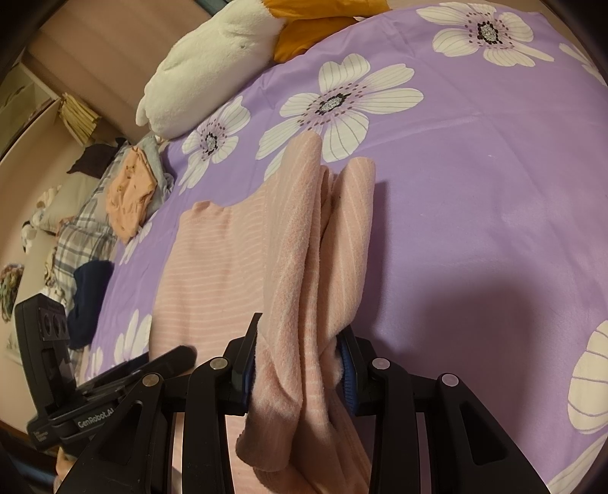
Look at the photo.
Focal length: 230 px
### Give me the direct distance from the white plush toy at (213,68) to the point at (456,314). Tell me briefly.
About 509 mm, straight-line.

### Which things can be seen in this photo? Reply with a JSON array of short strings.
["striped cloth", "floral bedsheet", "plush toy", "black gripper", "pile of clothes"]

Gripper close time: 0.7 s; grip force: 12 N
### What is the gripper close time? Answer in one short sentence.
The gripper close time is 0.7 s.

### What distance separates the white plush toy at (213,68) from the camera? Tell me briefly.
Around 307 mm.

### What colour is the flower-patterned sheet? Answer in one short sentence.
The sheet is purple.

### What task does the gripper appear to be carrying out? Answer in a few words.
Folding a garment on a bed

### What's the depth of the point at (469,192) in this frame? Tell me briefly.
Somewhere near 118 mm.

